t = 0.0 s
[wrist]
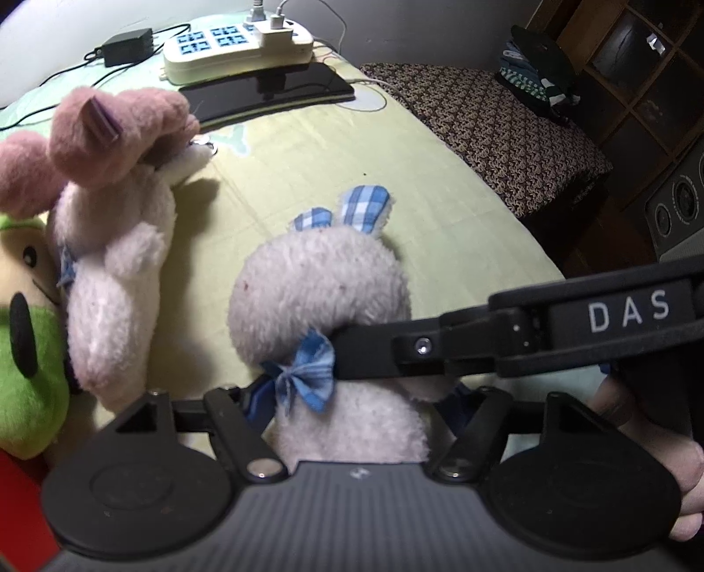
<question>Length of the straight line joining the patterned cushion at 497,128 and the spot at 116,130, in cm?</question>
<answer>71.4 centimeters</answer>
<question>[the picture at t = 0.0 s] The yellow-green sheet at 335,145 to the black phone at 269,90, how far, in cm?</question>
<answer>9.3 centimeters</answer>
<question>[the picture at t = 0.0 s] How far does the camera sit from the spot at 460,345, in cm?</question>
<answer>8.4 centimeters</answer>
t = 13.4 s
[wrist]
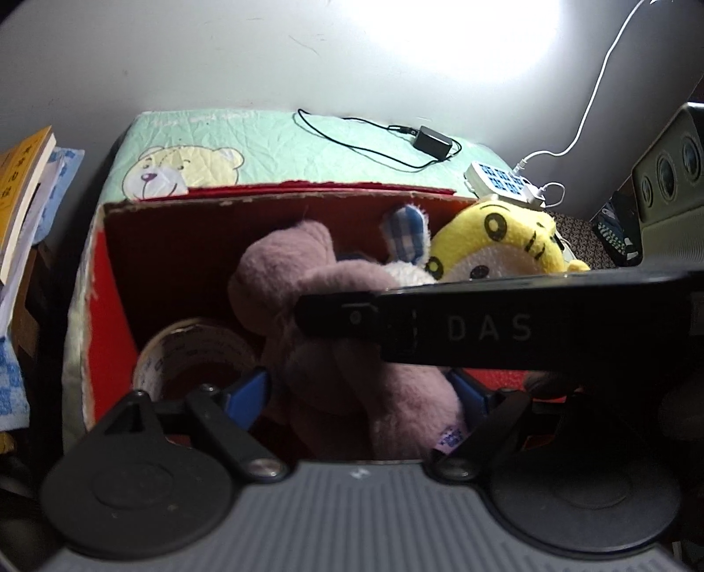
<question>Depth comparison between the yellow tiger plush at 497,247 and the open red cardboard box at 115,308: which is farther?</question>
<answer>The yellow tiger plush</answer>
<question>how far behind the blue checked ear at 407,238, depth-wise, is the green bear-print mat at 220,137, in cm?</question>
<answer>18.7 centimeters</answer>
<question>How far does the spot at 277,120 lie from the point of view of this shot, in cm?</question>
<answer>46.7 centimeters</answer>
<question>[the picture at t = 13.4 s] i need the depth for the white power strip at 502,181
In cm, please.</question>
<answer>53.8 centimeters</answer>
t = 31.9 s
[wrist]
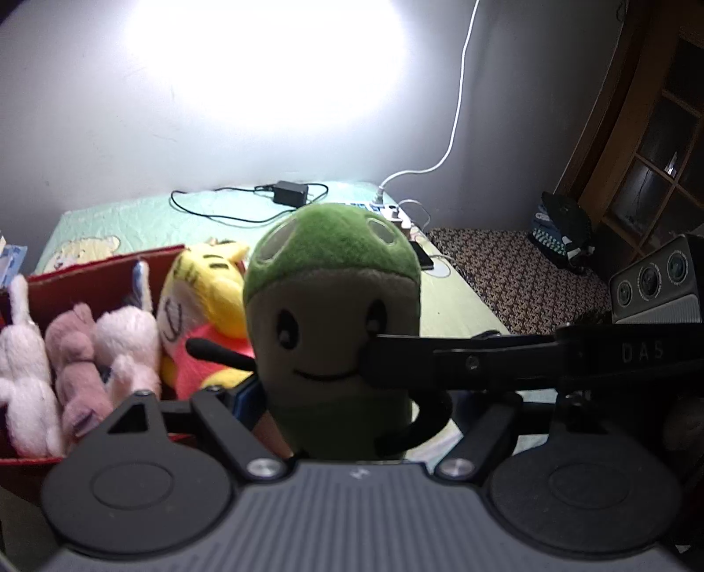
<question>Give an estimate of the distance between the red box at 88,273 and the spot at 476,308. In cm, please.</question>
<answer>55.5 centimeters</answer>
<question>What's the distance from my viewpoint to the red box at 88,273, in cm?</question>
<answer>23.5 centimeters</answer>
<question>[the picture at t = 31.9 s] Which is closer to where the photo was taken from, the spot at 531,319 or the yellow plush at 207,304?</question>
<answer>The yellow plush at 207,304</answer>
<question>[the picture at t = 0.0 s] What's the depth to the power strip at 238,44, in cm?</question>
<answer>25.0 centimeters</answer>
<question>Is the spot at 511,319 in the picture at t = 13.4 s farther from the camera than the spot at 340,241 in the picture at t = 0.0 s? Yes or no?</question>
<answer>No</answer>
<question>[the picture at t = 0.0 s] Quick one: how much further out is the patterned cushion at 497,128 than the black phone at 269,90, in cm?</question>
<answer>35.2 centimeters</answer>
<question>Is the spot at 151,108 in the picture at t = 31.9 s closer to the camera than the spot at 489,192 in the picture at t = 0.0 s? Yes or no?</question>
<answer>No</answer>
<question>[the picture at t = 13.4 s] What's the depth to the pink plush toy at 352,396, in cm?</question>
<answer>12.9 centimeters</answer>
